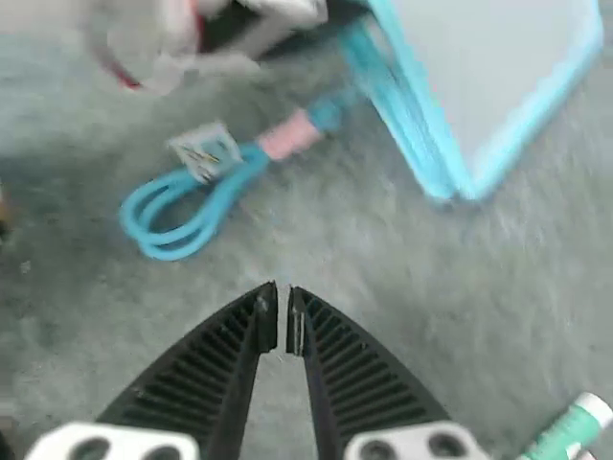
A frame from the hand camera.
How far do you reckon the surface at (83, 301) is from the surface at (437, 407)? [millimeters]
205 mm
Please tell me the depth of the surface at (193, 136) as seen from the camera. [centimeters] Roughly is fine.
25 cm
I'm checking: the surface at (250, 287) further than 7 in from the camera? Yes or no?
yes
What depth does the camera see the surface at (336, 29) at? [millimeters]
161 mm
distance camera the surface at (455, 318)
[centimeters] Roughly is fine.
27 cm
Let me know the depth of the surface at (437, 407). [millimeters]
85 mm
